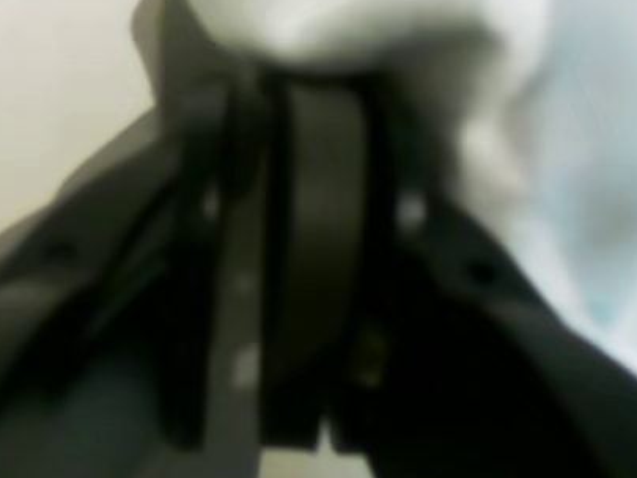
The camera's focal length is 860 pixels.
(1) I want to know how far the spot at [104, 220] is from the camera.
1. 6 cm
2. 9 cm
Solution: 2
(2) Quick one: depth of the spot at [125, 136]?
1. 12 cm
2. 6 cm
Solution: 1
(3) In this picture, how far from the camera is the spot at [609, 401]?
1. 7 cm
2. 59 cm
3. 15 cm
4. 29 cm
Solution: 1
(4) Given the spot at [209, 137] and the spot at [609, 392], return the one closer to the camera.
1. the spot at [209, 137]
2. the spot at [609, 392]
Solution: 2
